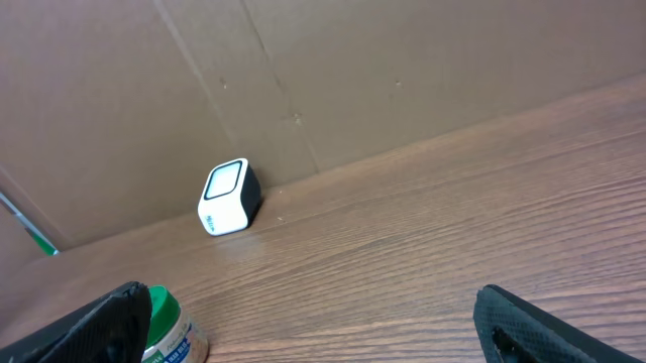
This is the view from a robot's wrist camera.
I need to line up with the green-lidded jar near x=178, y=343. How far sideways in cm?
13.7 centimetres left
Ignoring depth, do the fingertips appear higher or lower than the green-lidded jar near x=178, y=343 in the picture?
higher
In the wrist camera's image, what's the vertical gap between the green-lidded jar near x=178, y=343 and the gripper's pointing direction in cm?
20.1 centimetres down
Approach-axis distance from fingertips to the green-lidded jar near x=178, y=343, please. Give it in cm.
14.5 centimetres
